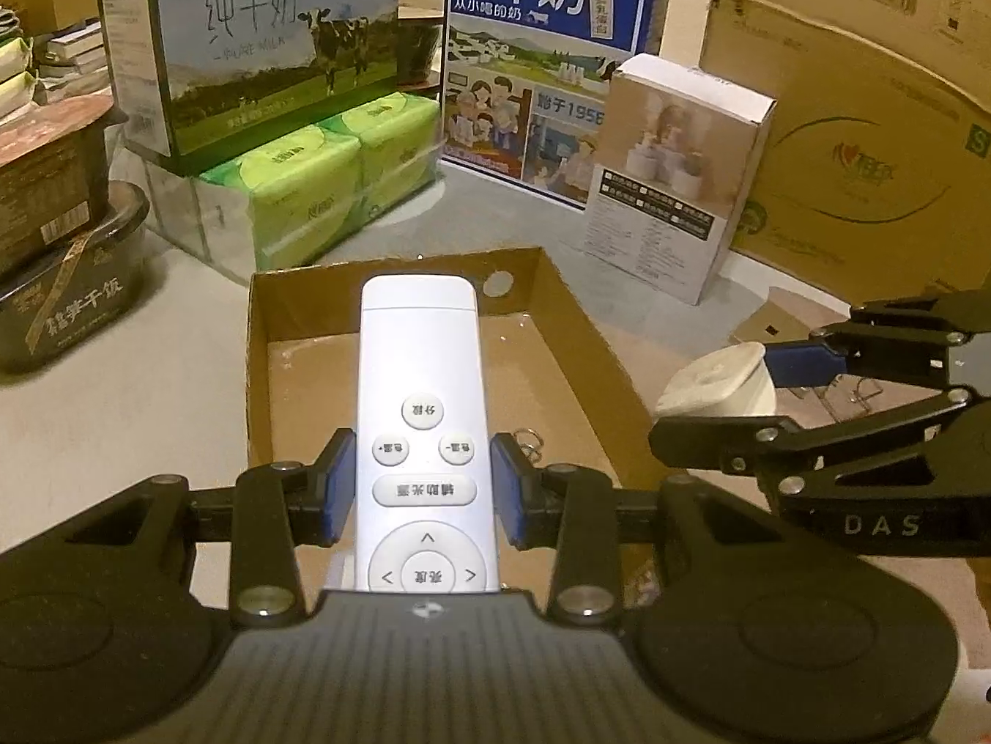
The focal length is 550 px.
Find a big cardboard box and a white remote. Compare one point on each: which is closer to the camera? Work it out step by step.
Big cardboard box: at (552, 373), depth ≈ 38.6 cm
White remote: at (422, 440), depth ≈ 14.9 cm
Comparison: 14.9 < 38.6
Answer: white remote
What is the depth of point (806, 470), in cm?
11.9
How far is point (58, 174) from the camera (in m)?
0.318
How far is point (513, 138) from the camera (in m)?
0.581
